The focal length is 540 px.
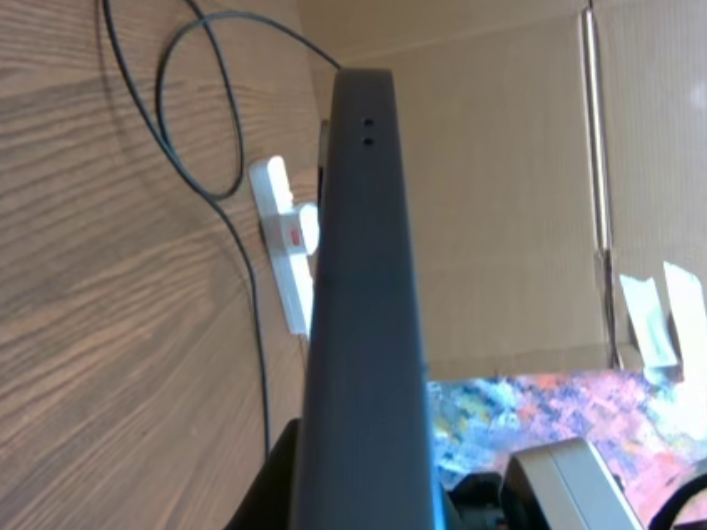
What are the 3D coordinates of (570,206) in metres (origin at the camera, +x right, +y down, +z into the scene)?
(0.357, -0.097, 0.910)

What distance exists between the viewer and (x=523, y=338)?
0.99 metres

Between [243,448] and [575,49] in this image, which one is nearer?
[243,448]

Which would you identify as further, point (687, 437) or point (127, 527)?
point (687, 437)

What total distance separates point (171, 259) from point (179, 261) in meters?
0.01

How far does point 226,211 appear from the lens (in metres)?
0.51

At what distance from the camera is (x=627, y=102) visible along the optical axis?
2.801 ft

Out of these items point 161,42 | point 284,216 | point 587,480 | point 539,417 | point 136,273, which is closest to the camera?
point 587,480

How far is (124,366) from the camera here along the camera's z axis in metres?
0.33

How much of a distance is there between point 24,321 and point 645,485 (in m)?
1.10

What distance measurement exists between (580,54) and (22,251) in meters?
0.84

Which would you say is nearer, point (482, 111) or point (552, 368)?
point (482, 111)

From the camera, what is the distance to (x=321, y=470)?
0.205 ft

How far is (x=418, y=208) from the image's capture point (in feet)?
3.13

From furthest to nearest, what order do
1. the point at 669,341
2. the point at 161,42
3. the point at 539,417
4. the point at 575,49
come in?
the point at 539,417, the point at 669,341, the point at 575,49, the point at 161,42

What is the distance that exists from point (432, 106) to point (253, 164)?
433 mm

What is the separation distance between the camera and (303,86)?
84.7 centimetres

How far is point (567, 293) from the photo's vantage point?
950 millimetres

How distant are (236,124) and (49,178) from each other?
0.966 ft

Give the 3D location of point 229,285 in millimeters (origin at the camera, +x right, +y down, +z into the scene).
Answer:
(-114, 18, 495)

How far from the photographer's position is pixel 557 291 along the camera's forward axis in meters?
0.95

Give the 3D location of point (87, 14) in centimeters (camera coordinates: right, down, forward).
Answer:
(-17.2, -16.2, 33.8)

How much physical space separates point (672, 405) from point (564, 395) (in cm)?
17.8
